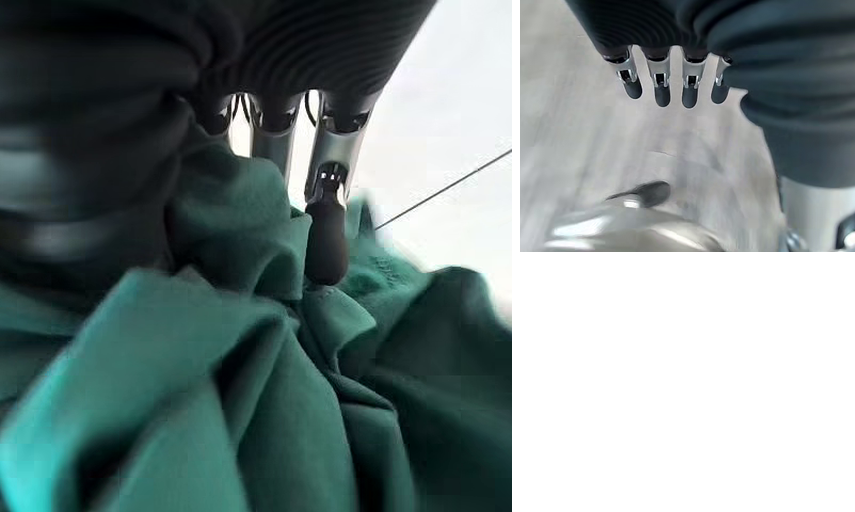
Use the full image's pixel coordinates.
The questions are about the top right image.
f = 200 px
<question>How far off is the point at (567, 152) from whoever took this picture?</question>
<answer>51.1 centimetres.</answer>
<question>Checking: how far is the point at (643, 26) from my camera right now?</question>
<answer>8.3 centimetres.</answer>
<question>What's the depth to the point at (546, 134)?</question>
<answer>50.6 centimetres.</answer>
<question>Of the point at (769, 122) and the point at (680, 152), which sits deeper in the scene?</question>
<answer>The point at (680, 152).</answer>
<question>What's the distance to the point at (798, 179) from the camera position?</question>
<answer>8.4 centimetres.</answer>
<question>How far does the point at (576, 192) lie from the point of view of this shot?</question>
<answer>50.0 centimetres.</answer>
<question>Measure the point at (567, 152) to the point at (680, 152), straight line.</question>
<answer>29.7 centimetres.</answer>
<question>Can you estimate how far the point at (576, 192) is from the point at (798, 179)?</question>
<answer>55.0 centimetres.</answer>
